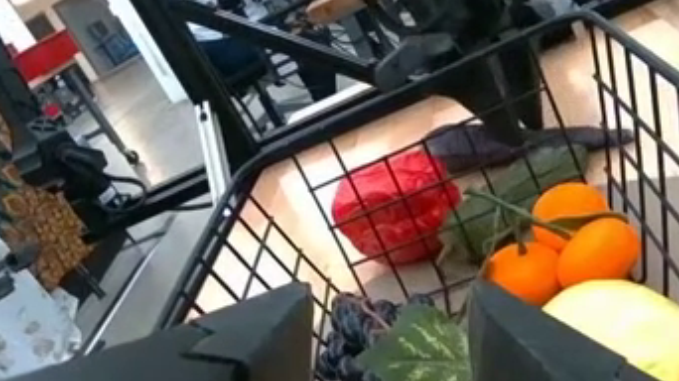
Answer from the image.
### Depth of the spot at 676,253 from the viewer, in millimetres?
327 millimetres

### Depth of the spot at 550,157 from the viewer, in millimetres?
390 millimetres

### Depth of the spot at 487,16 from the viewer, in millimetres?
434 millimetres

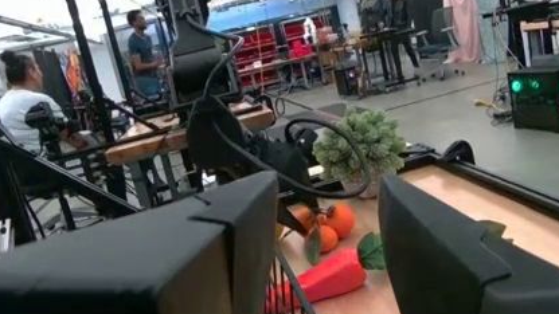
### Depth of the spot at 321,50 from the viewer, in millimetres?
5566 millimetres

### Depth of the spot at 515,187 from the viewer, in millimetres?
605 millimetres

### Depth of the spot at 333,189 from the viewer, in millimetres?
803 millimetres

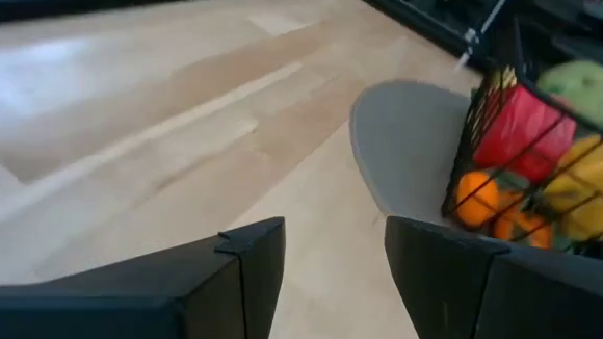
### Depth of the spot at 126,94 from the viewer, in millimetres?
261 millimetres

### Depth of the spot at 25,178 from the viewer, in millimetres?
187 millimetres

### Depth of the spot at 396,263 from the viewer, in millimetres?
101 millimetres

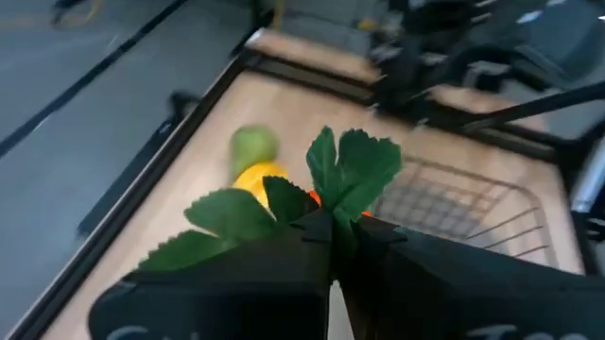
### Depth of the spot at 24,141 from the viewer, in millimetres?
1593 millimetres

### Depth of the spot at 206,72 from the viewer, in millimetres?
2115 millimetres

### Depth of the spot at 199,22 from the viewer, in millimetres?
2485 millimetres

